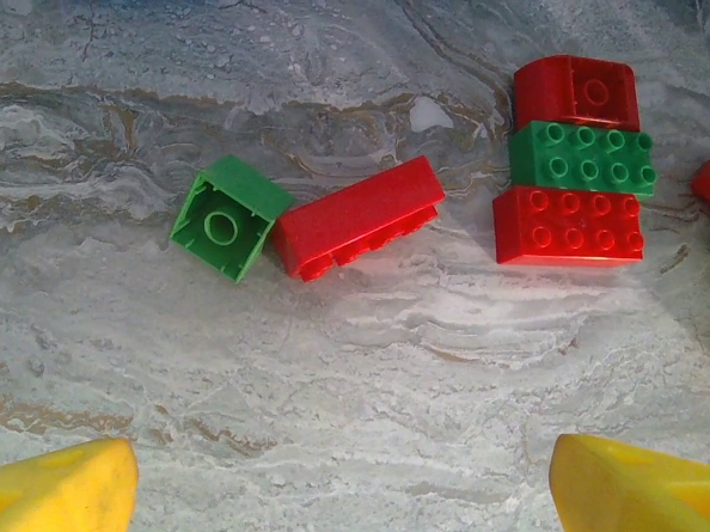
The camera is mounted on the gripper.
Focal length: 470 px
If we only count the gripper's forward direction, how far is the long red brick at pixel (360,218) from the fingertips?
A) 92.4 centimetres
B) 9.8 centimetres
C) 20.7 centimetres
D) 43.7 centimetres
B
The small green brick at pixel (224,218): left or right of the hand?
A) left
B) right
A
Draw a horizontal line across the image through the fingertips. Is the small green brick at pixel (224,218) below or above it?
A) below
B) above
B
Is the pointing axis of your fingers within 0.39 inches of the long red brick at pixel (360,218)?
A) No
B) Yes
A
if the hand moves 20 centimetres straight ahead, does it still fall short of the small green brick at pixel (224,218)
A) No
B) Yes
A
